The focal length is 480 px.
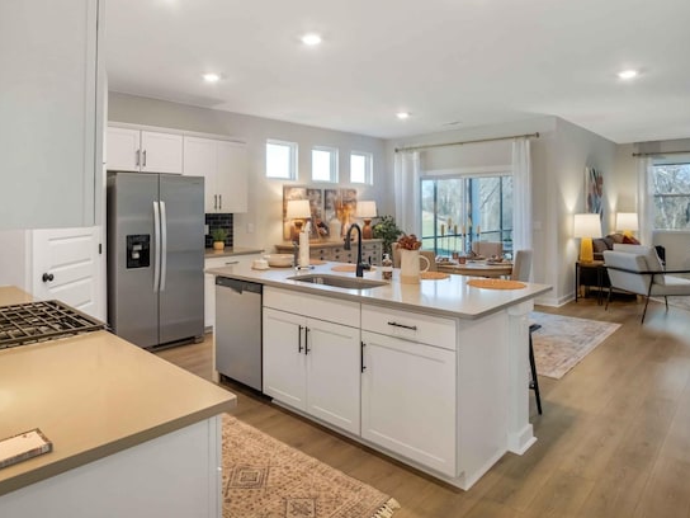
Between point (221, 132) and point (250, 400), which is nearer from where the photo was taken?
point (250, 400)

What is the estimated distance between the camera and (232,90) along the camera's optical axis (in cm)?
476

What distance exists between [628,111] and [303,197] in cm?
417

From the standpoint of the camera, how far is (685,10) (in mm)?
3021

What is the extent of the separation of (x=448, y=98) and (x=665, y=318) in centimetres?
377

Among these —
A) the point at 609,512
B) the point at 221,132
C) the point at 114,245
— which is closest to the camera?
the point at 609,512

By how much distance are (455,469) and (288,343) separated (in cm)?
127

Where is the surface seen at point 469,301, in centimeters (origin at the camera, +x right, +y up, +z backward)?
(61, -21, -235)

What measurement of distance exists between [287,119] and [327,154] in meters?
1.05

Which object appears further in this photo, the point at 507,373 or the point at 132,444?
the point at 507,373

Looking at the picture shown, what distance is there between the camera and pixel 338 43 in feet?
11.5

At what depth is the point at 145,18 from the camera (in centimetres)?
306

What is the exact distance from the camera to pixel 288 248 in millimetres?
6143

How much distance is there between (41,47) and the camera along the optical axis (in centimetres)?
91

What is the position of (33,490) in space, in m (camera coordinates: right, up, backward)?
(-0.59, -0.44, -0.90)

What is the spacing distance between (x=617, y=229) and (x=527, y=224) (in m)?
3.00

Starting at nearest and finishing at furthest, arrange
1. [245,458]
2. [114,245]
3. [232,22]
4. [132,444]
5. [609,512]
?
1. [132,444]
2. [609,512]
3. [245,458]
4. [232,22]
5. [114,245]

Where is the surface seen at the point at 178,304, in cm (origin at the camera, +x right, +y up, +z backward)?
(-162, -44, -467)

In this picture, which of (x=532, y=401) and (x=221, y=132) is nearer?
(x=532, y=401)

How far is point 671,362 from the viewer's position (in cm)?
420

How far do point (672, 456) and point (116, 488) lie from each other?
111 inches

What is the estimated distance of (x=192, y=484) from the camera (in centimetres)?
115

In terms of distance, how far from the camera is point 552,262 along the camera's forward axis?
647 centimetres
